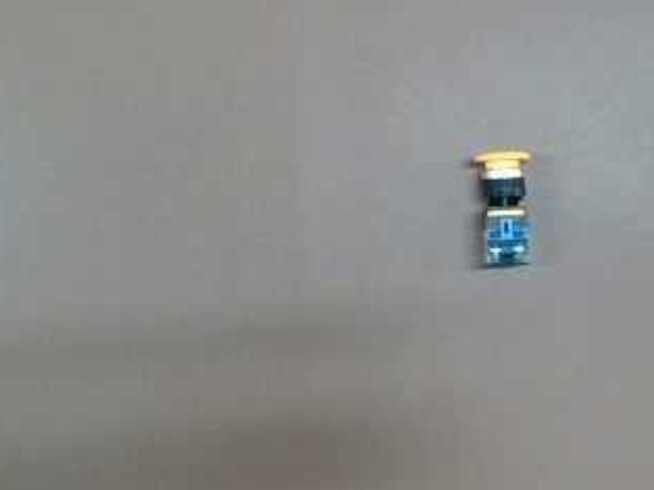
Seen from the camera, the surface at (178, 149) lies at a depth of 590 mm.
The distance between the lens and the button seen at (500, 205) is 537 mm.
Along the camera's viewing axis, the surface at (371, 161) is 573 mm out.
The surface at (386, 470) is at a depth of 580 mm.
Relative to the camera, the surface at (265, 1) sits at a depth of 578 mm.
